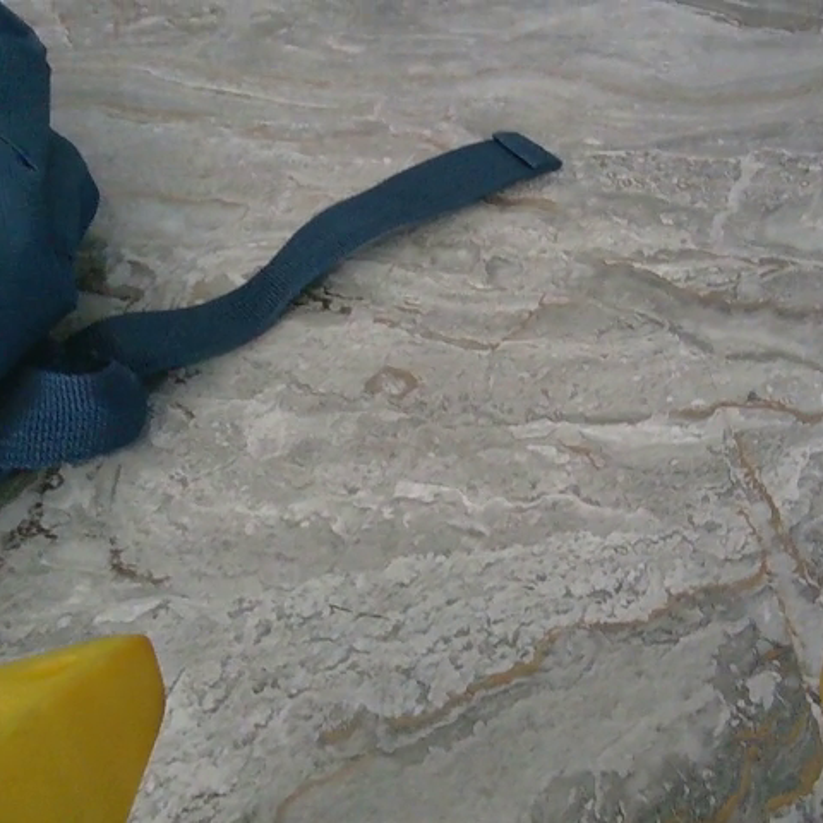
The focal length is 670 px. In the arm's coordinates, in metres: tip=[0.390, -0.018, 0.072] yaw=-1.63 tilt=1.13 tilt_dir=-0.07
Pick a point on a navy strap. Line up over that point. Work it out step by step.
Navy strap: at (74, 407)
Going straight down, the gripper lands at: (492, 752)
Error right in the image ≈ -0.099 m
Error up in the image ≈ 0.070 m
Image right, in the arm's axes = (cos(yaw), sin(yaw)) = (cos(-1.63), sin(-1.63)) = (-0.059, -0.998)
Image up, in the arm's axes = (-sin(yaw), cos(yaw)) = (0.998, -0.059)
Move = error right × image right + error up × image up = -0.099 × (-0.059, -0.998) + 0.070 × (0.998, -0.059) = (0.076, 0.095) m
New position = tip + move = (0.390, -0.018) + (0.076, 0.095) = (0.466, 0.077) m
Length of the move = √(0.076² + 0.095²) = 0.122 m
Lined up before the move (within 0.02 m)? 0.122 ≥ 0.02, so no
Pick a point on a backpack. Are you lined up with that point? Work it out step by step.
Backpack: at (28, 402)
Going straight down, the gripper lands at: (492, 752)
Error right in the image ≈ -0.107 m
Error up in the image ≈ 0.069 m
Image right, in the arm's axes = (cos(yaw), sin(yaw)) = (cos(-1.63), sin(-1.63)) = (-0.059, -0.998)
Image up, in the arm's axes = (-sin(yaw), cos(yaw)) = (0.998, -0.059)
Move = error right × image right + error up × image up = -0.107 × (-0.059, -0.998) + 0.069 × (0.998, -0.059) = (0.075, 0.103) m
New position = tip + move = (0.390, -0.018) + (0.075, 0.103) = (0.465, 0.085) m
Length of the move = √(0.075² + 0.103²) = 0.127 m
Lined up (within 0.02 m)? 0.127 ≥ 0.02, so no
